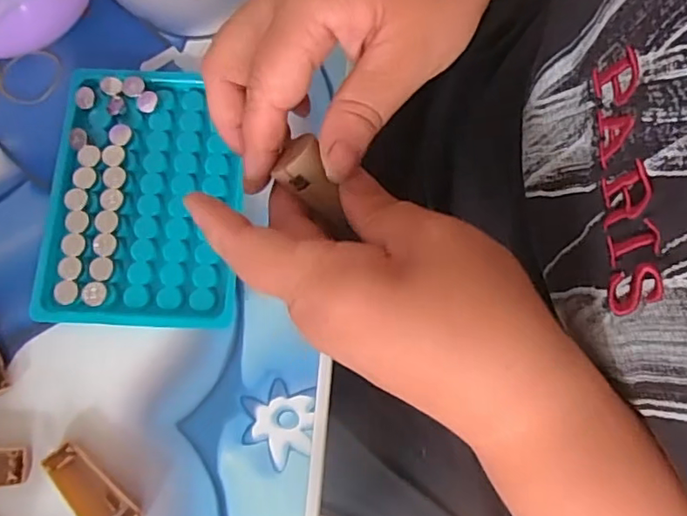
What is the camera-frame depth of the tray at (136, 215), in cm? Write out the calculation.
Edge pixels: (136, 71), (136, 325)
Actual size across the line of sight ≈ 12.7 cm
Size in pixels = 325 - 71 = 254 px
Focal length ≈ 560 px
Depth = focal length · actual size / size in pixels = 560 · 12.7 / 254 = 28.0 cm
